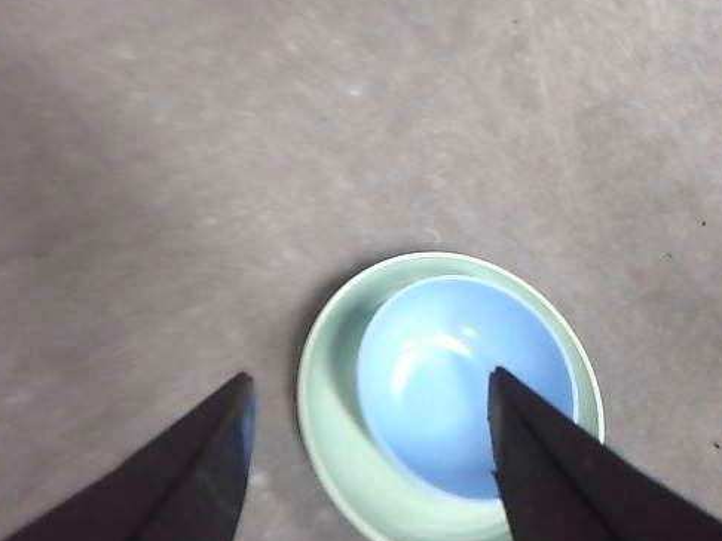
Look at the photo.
Prompt: Gripper-to-green plate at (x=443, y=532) alignment offset, please.
Options: left: 4.1 centimetres and down: 24.7 centimetres | left: 4.1 centimetres and up: 24.7 centimetres | right: 4.1 centimetres and up: 24.7 centimetres | right: 4.1 centimetres and down: 24.7 centimetres
Response: right: 4.1 centimetres and down: 24.7 centimetres

Prompt: Current distance from fingertips to the blue bowl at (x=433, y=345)?
Options: 49.3 centimetres | 34.5 centimetres
Response: 34.5 centimetres

Prompt: What's the forward offset of the green plate from the fingertips along the tool axis?
Options: 21.7 centimetres | 98.1 centimetres | 46.1 centimetres | 10.2 centimetres
Response: 21.7 centimetres

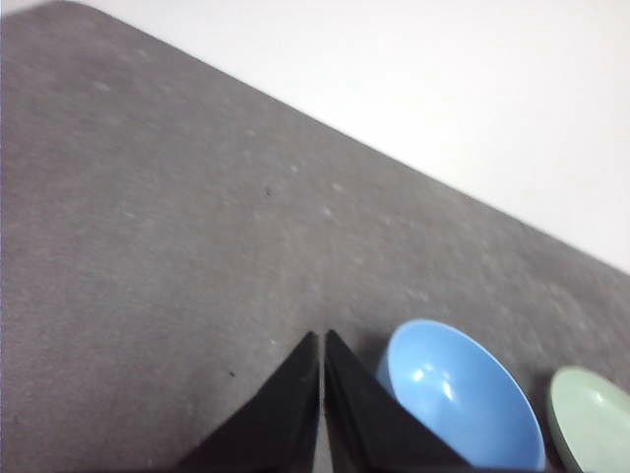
Prompt: Gripper-to-blue bowl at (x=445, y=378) alignment offset, please.
Options: right: 10.4 centimetres and down: 17.7 centimetres | left: 10.4 centimetres and down: 17.7 centimetres | left: 10.4 centimetres and up: 17.7 centimetres | right: 10.4 centimetres and up: 17.7 centimetres
Response: right: 10.4 centimetres and down: 17.7 centimetres

Prompt: What's the forward offset of the blue bowl from the fingertips along the tool axis?
Options: 9.8 centimetres | 21.2 centimetres
Response: 21.2 centimetres

